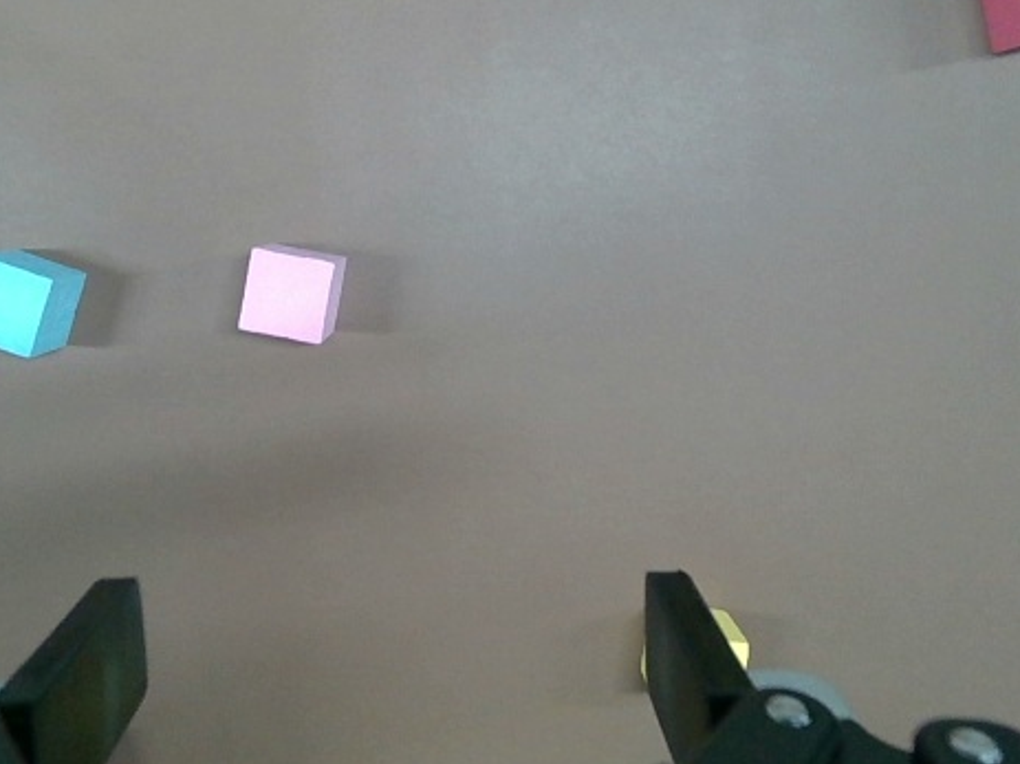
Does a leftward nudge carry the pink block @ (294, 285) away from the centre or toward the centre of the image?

away from the centre

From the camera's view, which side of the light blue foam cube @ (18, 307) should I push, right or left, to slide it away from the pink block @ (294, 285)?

right

